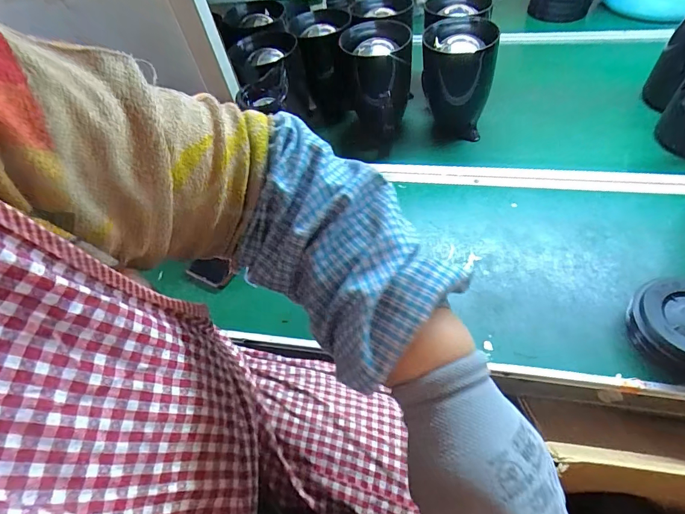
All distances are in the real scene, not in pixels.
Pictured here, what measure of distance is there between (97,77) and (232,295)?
42.0cm

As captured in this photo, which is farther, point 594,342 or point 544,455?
point 594,342

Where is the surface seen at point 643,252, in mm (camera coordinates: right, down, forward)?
(449, -7, 552)

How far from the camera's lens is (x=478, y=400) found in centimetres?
21.3

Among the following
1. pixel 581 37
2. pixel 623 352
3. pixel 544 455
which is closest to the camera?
pixel 544 455

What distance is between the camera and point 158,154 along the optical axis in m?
0.215

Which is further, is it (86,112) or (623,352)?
(623,352)

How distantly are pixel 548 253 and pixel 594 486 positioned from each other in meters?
0.323

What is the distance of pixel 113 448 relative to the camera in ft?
0.662

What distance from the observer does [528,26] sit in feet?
3.611

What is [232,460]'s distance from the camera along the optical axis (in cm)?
26.0

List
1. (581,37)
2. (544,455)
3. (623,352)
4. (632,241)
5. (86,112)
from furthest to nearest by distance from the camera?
1. (581,37)
2. (632,241)
3. (623,352)
4. (544,455)
5. (86,112)

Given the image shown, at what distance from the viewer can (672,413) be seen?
0.557 meters

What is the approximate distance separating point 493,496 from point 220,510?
15.9cm

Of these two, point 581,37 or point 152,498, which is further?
point 581,37

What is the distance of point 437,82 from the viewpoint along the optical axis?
753 mm

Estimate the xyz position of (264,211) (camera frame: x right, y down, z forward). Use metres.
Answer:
(-0.052, -0.031, 0.261)

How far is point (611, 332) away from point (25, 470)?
591 millimetres

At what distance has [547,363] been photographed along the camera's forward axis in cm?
48.3

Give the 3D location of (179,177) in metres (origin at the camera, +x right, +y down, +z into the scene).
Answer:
(-0.095, -0.047, 0.231)

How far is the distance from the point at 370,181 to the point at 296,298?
10.0cm

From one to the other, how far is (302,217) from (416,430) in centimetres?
14.2

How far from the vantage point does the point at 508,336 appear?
1.683 feet
